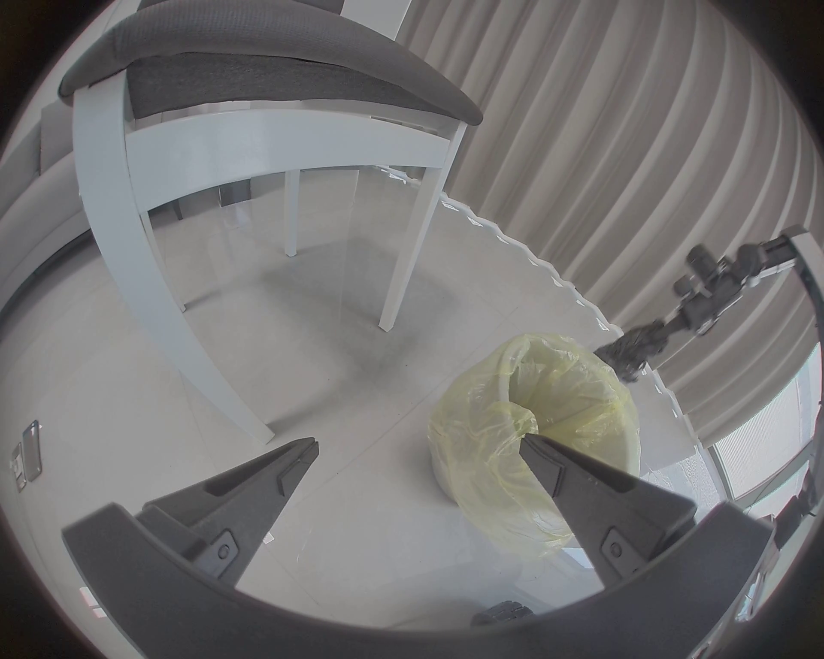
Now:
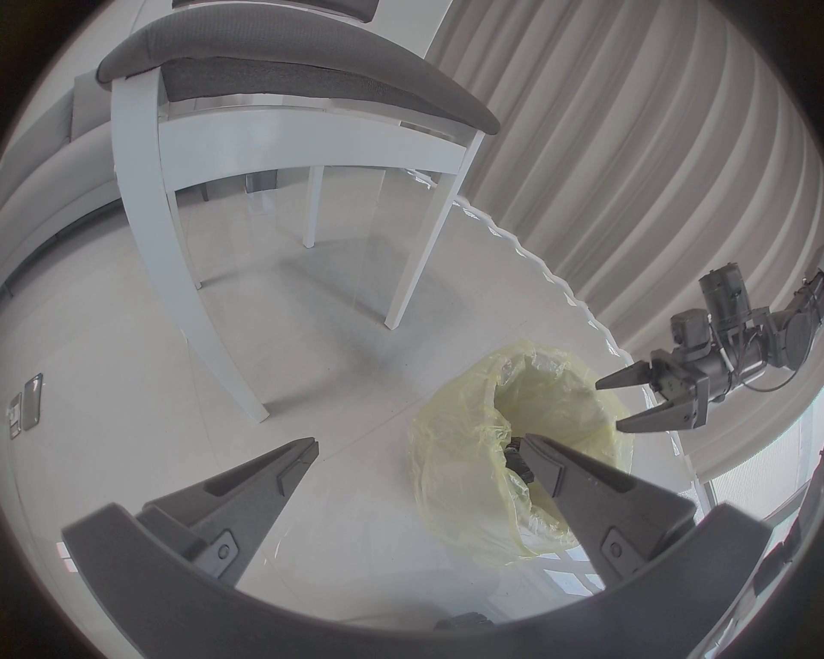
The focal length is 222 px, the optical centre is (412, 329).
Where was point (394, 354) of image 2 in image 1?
[392, 356]
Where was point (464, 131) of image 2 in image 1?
[446, 123]
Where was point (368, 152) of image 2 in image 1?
[354, 150]
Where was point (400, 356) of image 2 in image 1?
[398, 357]
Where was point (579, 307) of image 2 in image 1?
[566, 287]
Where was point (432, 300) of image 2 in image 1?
[423, 297]
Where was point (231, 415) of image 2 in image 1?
[234, 441]
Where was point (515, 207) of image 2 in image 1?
[493, 194]
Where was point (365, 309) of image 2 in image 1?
[357, 314]
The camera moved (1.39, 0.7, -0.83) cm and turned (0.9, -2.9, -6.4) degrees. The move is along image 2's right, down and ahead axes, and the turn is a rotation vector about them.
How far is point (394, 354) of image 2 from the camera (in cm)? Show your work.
Match in image 1: (392, 356)
Lens distortion: small
With the camera's turn undone = (392, 356) rotated by (-0.9, 2.9, 6.4) degrees = (400, 358)
Disparity in x = 400 - 394 = 6 px, too small to triangulate
Estimated depth ~ 48.8 cm
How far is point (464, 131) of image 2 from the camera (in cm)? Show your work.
Match in image 1: (446, 123)
Lens distortion: too large to triangulate
Estimated depth ~ 22.5 cm
